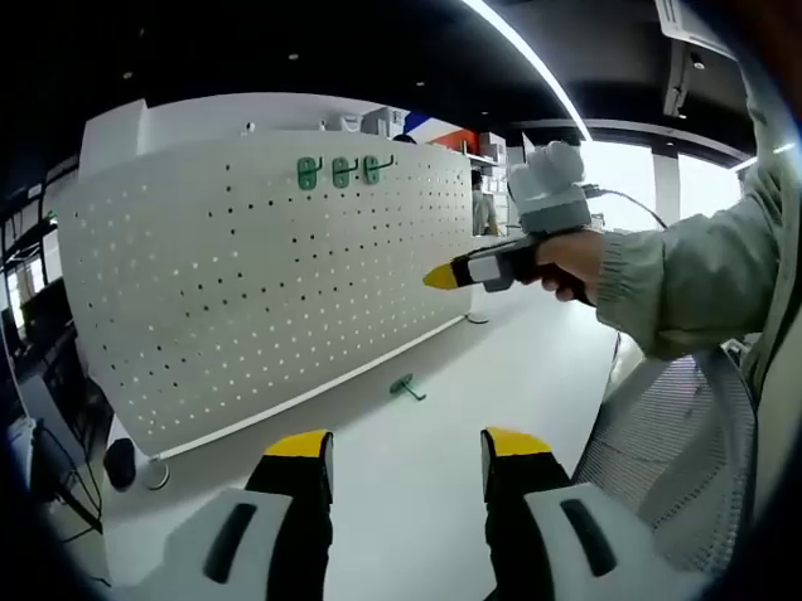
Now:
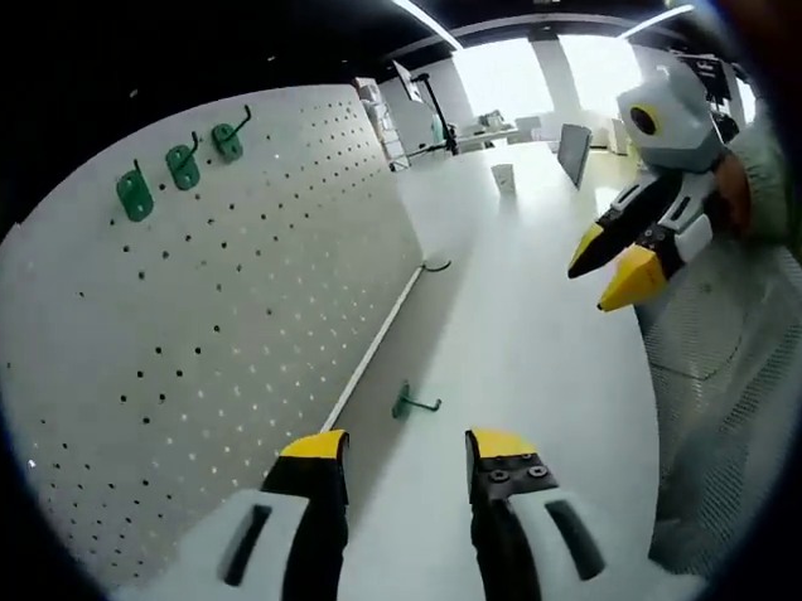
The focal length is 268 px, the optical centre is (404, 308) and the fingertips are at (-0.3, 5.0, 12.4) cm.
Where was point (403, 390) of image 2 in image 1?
[405, 378]
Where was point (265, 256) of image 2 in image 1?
[364, 251]
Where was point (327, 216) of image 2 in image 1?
[414, 246]
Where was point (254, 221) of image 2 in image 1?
[367, 227]
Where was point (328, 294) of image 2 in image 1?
[390, 295]
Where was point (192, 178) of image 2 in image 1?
[343, 182]
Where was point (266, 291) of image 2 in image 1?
[354, 272]
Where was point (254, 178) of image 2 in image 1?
[379, 201]
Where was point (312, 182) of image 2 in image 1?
[413, 219]
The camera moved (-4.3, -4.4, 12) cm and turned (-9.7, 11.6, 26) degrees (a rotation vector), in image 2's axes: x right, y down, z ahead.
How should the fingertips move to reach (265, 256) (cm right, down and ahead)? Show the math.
Match in image 1: (364, 251)
Lens distortion: too large to triangulate
Estimated depth ≈ 22.6 cm
Right of the camera ≈ -13.2 cm
Down from the camera ≈ -4.9 cm
Offset = (right, down, depth) - fingertips = (-13.2, -4.9, 22.6) - (-0.3, 5.0, 12.4) = (-12.9, -9.9, 10.2) cm
Between the fingers? no
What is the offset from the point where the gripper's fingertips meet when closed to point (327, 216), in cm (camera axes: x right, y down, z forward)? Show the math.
Match in image 1: (414, 246)
Lens distortion: small
Without the rotation = (414, 246) rotated by (9.7, -11.6, -26) degrees = (319, 210)
Disparity in x = 319 - 327 = -8 px, too small to triangulate
Estimated depth ≈ 29.7 cm
Right of the camera ≈ -9.2 cm
Down from the camera ≈ -11.0 cm
Offset = (right, down, depth) - fingertips = (-9.2, -11.0, 29.7) - (-0.3, 5.0, 12.4) = (-8.9, -16.0, 17.3) cm
Between the fingers? no
